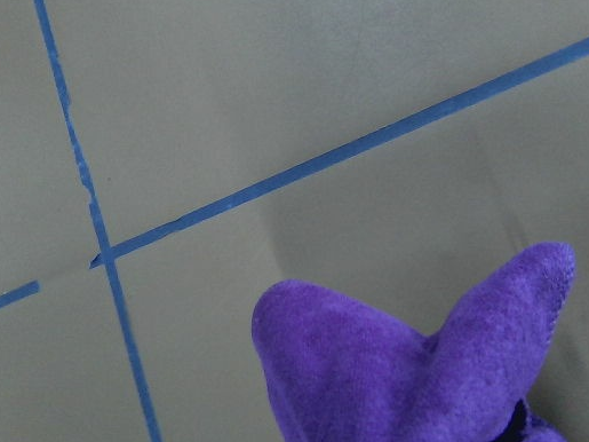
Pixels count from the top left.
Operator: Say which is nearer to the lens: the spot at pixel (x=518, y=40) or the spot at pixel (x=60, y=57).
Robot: The spot at pixel (x=518, y=40).
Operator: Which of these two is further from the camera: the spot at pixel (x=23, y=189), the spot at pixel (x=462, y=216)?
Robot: The spot at pixel (x=23, y=189).
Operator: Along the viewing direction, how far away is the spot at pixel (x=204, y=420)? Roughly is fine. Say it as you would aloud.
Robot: Thirty-nine centimetres.
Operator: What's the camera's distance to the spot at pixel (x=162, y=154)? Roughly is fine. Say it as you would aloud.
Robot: Forty-two centimetres.
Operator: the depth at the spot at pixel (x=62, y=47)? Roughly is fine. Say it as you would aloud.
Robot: Forty-five centimetres.
